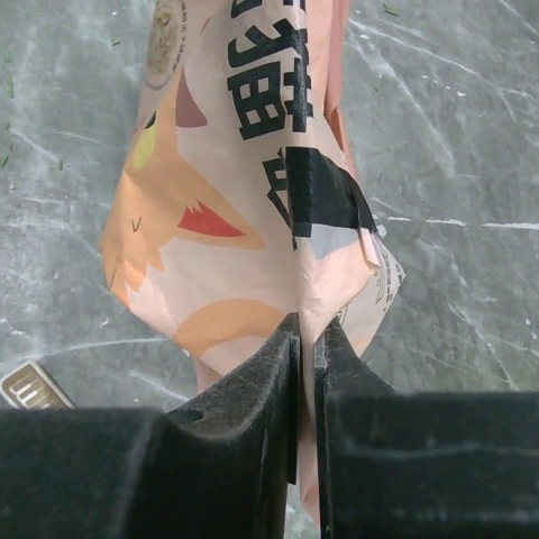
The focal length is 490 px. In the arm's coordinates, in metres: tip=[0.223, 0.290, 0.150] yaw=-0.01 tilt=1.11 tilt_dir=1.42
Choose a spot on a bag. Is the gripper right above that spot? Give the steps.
Bag: pixel (240, 244)
Going straight down, the gripper lands at: (252, 352)
Gap right in the picture ≈ -0.022 m
Gap up in the picture ≈ 0.026 m
Picture right, in the arm's axes = (cos(yaw), sin(yaw)) = (cos(-0.01), sin(-0.01)) = (1.000, -0.010)
Picture up, in the arm's axes = (-sin(yaw), cos(yaw)) = (0.010, 1.000)
Move = gap right · picture right + gap up · picture up = -0.022 · (1.000, -0.010) + 0.026 · (0.010, 1.000) = (-0.022, 0.026) m
Goal = tip + move = (0.223, 0.290) + (-0.022, 0.026) = (0.201, 0.316) m
Distance to move = √((-0.022)² + 0.026²) = 0.034 m
Lined up (within 0.02 m)? 0.034 ≥ 0.02, so no
